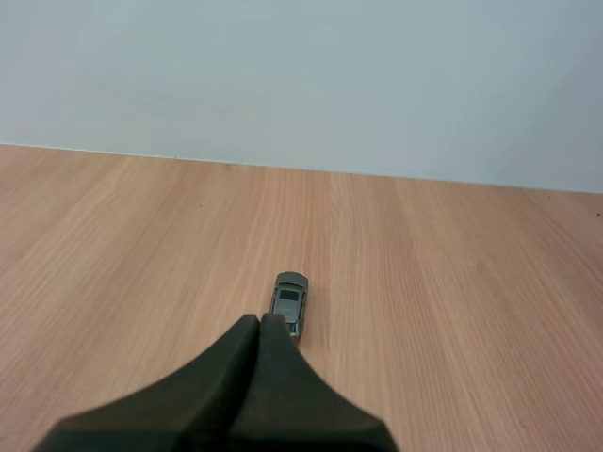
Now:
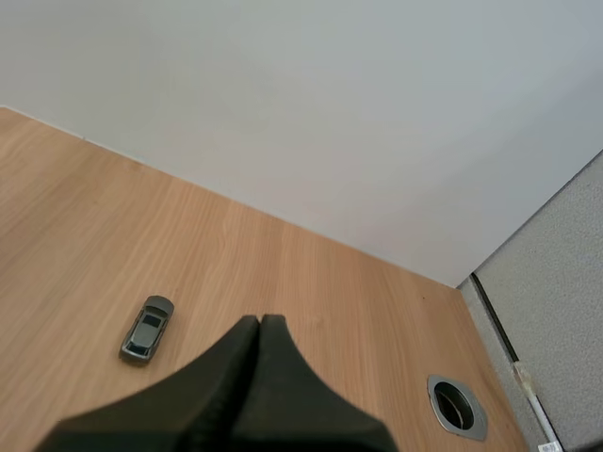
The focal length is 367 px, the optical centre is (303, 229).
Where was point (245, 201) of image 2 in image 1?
[345, 169]
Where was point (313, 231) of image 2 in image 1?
[429, 179]
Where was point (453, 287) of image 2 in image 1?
out of view
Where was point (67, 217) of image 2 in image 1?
[179, 224]
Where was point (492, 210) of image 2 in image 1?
out of view
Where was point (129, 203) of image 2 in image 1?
[232, 199]
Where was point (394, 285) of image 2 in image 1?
[552, 210]
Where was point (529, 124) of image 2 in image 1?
out of view
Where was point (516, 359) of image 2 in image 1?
out of view
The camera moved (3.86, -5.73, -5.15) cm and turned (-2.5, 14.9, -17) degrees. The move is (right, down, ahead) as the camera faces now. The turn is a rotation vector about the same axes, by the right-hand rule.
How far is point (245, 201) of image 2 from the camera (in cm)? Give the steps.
In image 1: (345, 169)
Lens distortion: small
With the camera's turn undone = (345, 169) rotated by (2.5, -14.9, 17) degrees = (269, 154)
Parallax in y = 154 − 201 = -47 px
Pixels from centre = 154 − 229 = -75 px
Depth = (focal length × move down − pixels from centre × move ahead) ÷ parallax = (367 × (-5.73) − (-75) × (-5.15)) ÷ (-47) = (-2102.91 − 386.25) ÷ (-47) = -2489.16 ÷ (-47) = 53.0 cm
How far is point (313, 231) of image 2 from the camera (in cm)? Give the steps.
In image 1: (429, 179)
Lens distortion: small
With the camera's turn undone = (429, 179) rotated by (2.5, -14.9, 17) degrees = (341, 189)
Parallax in y = 189 − 231 = -42 px
Pixels from centre = 189 − 229 = -40 px
Depth = (focal length × move down − pixels from centre × move ahead) ÷ parallax = (367 × (-5.73) − (-40) × (-5.15)) ÷ (-42) = (-2102.91 − 206) ÷ (-42) = -2308.91 ÷ (-42) = 55.0 cm
